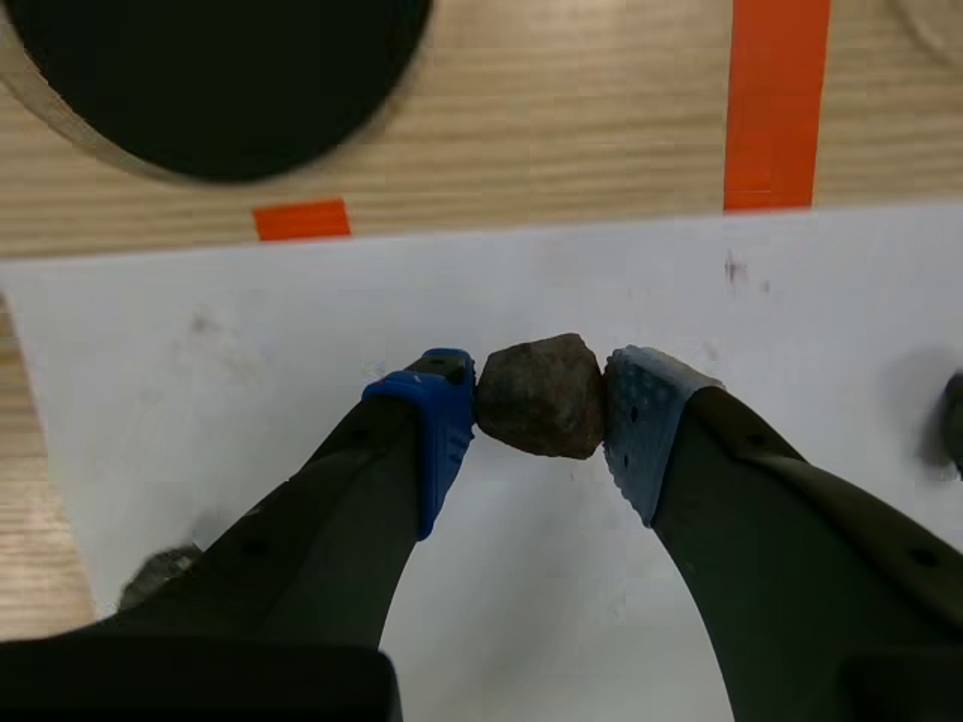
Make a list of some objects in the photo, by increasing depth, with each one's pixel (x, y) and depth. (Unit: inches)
1. orange tape strip: [778, 48], 4.7 in
2. dark rock: [542, 397], 5.0 in
3. orange tape strip: [328, 218], 5.0 in
4. white paper sheet: [173, 391], 5.4 in
5. dark rock: [161, 567], 5.4 in

